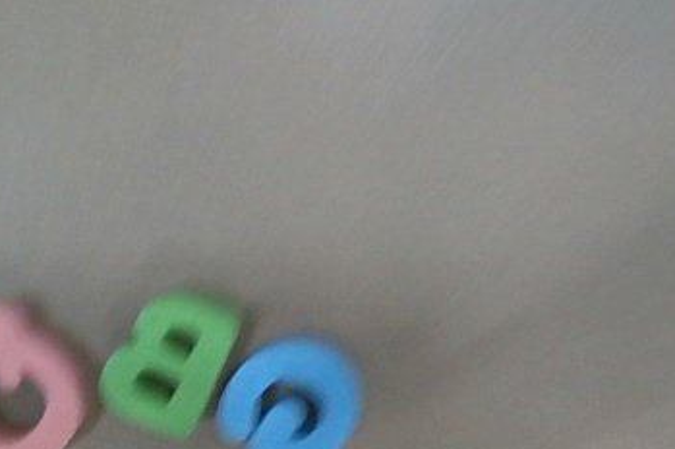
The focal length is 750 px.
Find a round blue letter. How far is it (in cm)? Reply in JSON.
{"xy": [289, 405], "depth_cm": 18.0}
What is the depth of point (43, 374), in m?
0.174
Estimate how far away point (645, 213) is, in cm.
19.0
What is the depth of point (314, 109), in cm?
17.8
